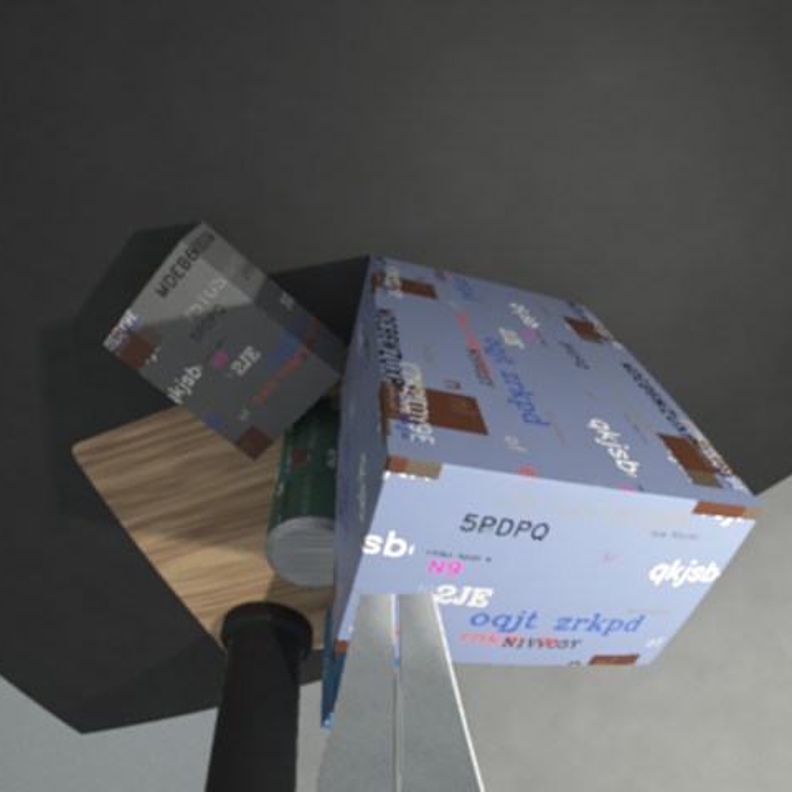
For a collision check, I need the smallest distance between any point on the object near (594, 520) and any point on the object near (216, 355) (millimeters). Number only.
5
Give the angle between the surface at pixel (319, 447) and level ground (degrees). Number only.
90
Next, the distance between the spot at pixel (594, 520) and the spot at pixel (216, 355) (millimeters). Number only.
231
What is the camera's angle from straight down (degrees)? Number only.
29
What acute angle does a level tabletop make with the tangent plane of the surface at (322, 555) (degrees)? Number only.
0
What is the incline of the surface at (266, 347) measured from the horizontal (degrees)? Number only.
0
